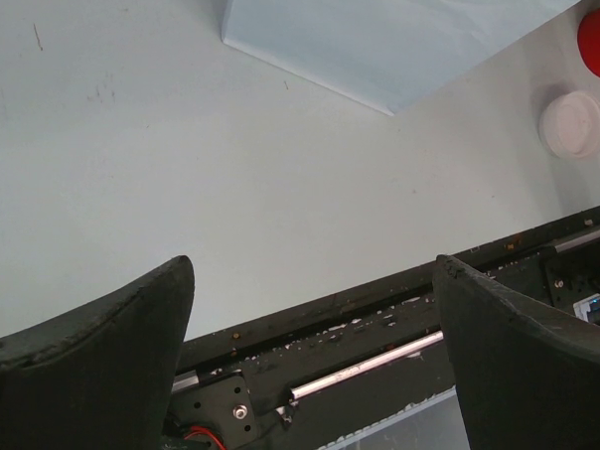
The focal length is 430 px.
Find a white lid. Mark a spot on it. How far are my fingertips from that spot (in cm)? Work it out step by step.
Where the fingertips would meet: at (312, 264), depth ≈ 14.9 cm
White lid: at (573, 132), depth ≈ 57.9 cm
Ahead = object depth - fingertip depth = 57.9 - 14.9 = 43.0 cm
Right of the fingertips ≈ 35.2 cm
Down from the fingertips ≈ -12.8 cm
Straight-line distance = √(ahead² + right² + down²) = √(43.0² + 35.2² + (-12.8)²) = 57.0 cm
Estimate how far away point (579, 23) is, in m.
0.629
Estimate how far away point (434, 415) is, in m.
0.504
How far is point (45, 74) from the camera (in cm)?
39.5
